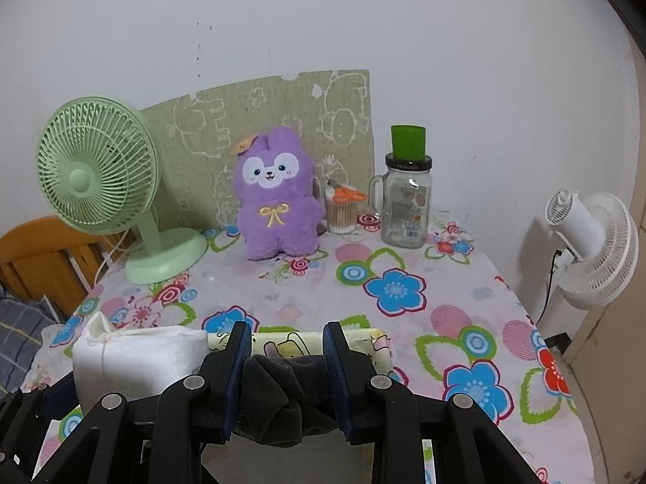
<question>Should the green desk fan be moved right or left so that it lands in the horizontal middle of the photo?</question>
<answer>right</answer>
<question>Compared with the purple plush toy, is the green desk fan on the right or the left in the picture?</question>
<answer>left</answer>
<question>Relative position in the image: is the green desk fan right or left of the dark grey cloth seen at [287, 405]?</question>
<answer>left</answer>
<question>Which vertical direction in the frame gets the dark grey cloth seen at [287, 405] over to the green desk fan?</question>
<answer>up</answer>
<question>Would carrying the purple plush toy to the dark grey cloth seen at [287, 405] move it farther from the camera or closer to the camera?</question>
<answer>closer</answer>
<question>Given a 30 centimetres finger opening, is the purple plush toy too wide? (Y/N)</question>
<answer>N</answer>
